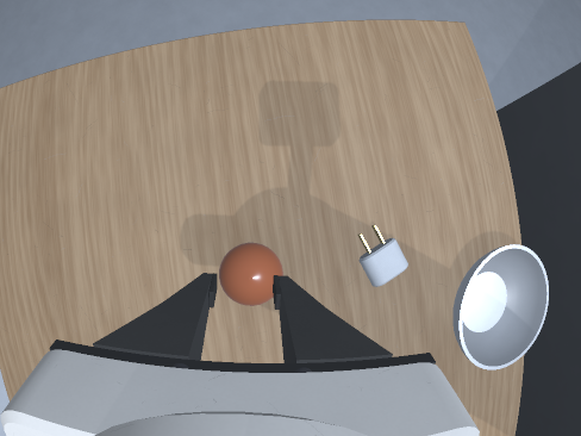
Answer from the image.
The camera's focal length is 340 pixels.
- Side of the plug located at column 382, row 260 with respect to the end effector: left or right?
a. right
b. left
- a
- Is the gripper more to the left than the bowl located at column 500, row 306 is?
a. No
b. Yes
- b
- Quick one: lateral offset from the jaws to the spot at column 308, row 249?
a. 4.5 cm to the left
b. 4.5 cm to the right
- b
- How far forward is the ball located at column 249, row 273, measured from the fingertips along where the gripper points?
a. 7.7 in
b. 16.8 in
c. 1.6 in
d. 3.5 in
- c
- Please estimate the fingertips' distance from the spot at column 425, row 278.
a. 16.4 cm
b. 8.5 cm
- a
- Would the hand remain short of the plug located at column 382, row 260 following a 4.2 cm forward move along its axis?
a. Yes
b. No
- a
